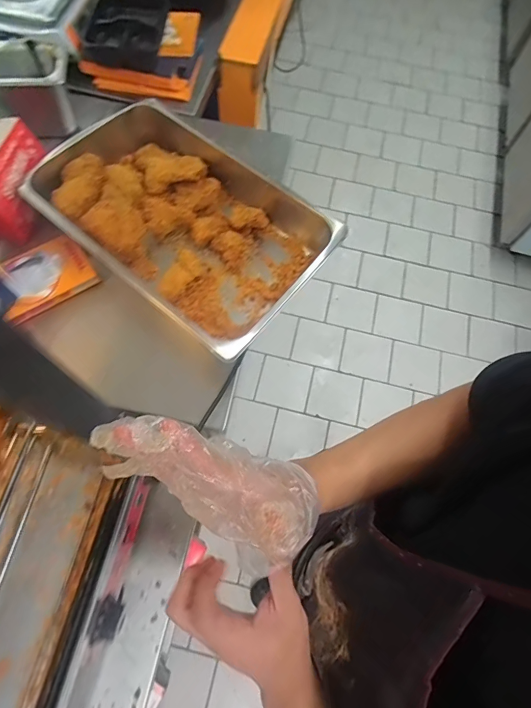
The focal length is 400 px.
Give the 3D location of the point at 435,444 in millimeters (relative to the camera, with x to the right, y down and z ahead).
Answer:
(158, 84, 371)

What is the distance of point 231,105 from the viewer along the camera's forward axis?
1.035 m

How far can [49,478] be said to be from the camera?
479 mm

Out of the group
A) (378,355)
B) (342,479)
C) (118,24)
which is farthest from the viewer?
(378,355)

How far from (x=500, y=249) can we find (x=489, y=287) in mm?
163

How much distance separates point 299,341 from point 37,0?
1.170 meters

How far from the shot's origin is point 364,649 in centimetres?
33.9

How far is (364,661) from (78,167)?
83.1 cm

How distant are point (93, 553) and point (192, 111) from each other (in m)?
0.897

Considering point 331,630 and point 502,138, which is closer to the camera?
point 331,630

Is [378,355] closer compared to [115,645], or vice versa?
[115,645]

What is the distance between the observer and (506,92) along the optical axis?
6.598 ft

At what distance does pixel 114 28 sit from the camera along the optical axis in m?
0.875

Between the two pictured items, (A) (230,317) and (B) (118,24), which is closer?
(A) (230,317)

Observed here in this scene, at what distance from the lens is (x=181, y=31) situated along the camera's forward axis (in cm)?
92.4

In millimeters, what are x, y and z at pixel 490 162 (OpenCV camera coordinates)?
(1069, -909, 1887)

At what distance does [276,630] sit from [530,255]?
1.776 metres

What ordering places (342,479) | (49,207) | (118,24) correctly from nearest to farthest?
1. (342,479)
2. (49,207)
3. (118,24)

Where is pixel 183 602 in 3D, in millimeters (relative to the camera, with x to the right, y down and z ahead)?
(-64, 193, 309)

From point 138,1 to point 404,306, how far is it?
1.260 metres

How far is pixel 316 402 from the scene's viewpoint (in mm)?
1484

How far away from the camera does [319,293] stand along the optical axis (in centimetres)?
162.3

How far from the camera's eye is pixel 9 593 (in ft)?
1.440
